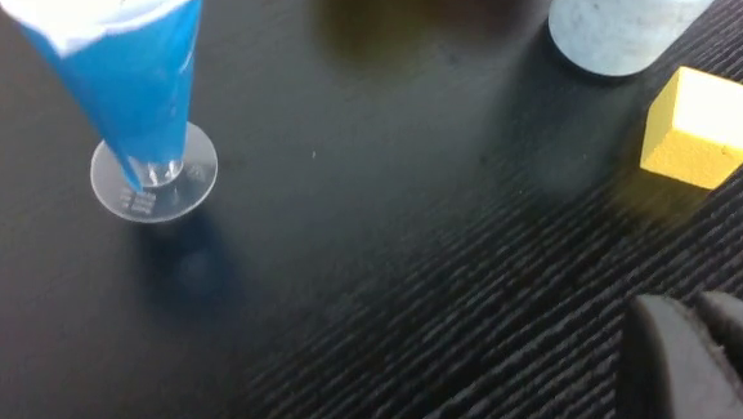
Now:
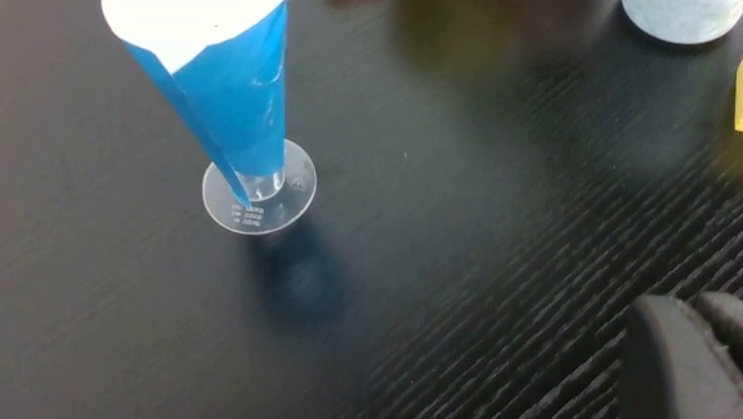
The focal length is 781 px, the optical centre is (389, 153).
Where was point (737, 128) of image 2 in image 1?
[642, 166]
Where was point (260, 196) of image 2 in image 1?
[155, 182]
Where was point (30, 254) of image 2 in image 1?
out of view
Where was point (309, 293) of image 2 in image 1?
[196, 290]
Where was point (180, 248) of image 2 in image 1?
[61, 228]
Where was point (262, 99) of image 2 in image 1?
[164, 89]
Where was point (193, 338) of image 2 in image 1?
[64, 327]
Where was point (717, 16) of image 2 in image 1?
[638, 53]
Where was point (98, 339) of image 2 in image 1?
out of view
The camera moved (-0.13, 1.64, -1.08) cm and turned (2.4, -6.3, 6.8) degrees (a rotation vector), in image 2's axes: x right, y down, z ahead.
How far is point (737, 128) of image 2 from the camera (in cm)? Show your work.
Match in image 1: (642, 166)
Lens distortion: small
Corrected for the turn = (642, 166) rotated by (-2.4, 6.3, -6.8) degrees = (743, 163)
Disparity in y = 163 - 128 = 35 px
Pixels from centre = 163 - 153 = 10 px
Depth = (focal length · move down - pixels from centre · move ahead) / disparity = (781 · 1.64 - 10 · (-1.08)) / 35 = (1280.84 - (-10.8)) / 35 = 1291.64 / 35 = 36.9 cm
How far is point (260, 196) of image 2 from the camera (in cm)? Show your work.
Match in image 1: (155, 182)
Lens distortion: small
Corrected for the turn = (155, 182) rotated by (-2.4, 6.3, -6.8) degrees = (252, 236)
Disparity in y = 236 - 196 = 40 px
Pixels from centre = 236 - 153 = 83 px
Depth = (focal length · move down - pixels from centre · move ahead) / disparity = (781 · 1.64 - 83 · (-1.08)) / 40 = (1280.84 - (-89.64)) / 40 = 1370.48 / 40 = 34.3 cm
